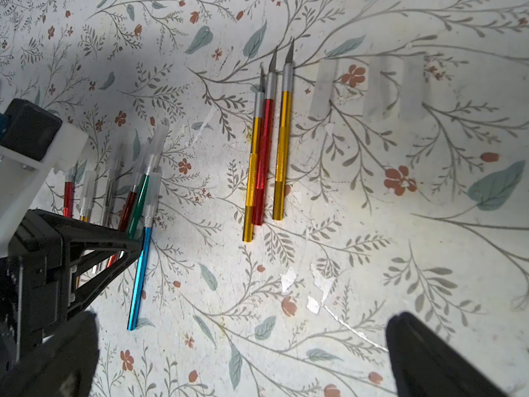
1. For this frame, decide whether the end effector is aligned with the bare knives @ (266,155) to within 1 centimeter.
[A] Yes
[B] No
[B]
